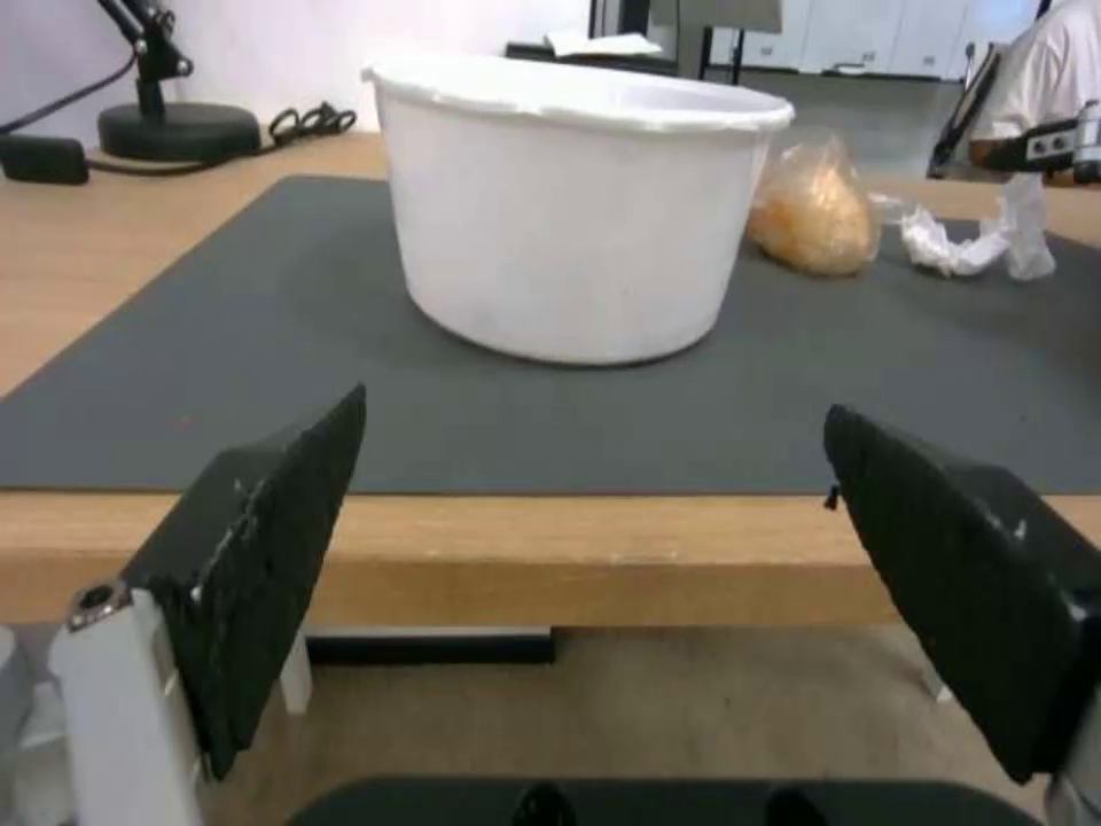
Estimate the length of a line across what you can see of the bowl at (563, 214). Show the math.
Real span ≈ 17.7 cm
Opposite edges: (390, 194), (742, 235)
Span in the image = √((742 − 390)² + (235 − 194)²) = 354 px
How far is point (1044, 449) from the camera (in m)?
0.252
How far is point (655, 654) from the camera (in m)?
1.182
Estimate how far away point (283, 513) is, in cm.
8.7
